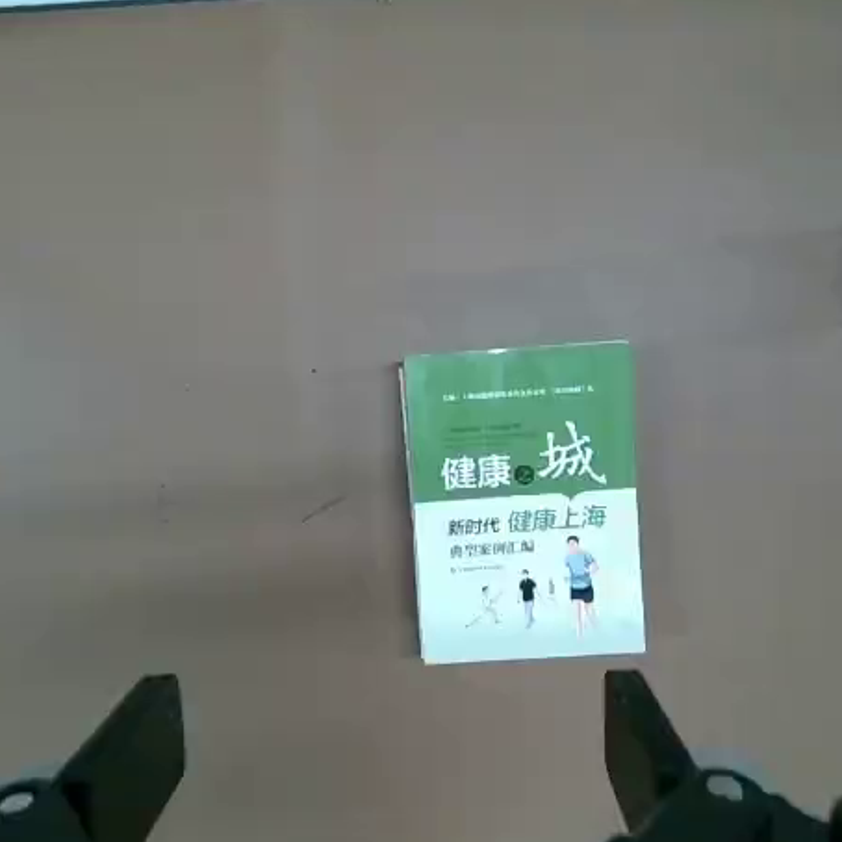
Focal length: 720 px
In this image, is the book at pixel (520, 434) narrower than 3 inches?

No.

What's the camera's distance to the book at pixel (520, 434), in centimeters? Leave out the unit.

55.0

